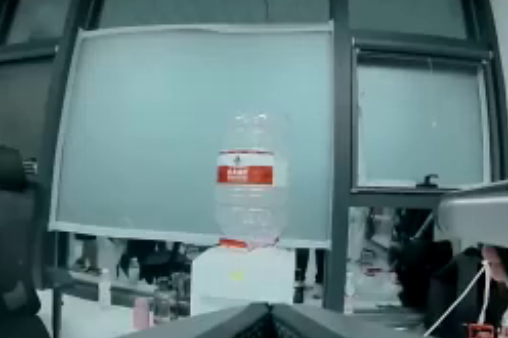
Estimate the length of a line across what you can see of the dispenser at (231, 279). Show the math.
Actual span ≈ 28.9 cm
Edges: (191, 279), (293, 279)
Apparent span = 293 - 191 = 102 px
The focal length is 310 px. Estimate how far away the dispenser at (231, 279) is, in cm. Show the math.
Depth = focal length × actual span / apparent span = 310 × 28.9 / 102 = 87.8 cm
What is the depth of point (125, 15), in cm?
178.8
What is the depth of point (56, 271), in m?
0.929
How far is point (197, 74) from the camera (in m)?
1.639
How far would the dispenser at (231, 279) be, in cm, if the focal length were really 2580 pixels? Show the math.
Depth = focal length × actual span / apparent span = 2580 × 28.9 / 102 = 731.0 cm
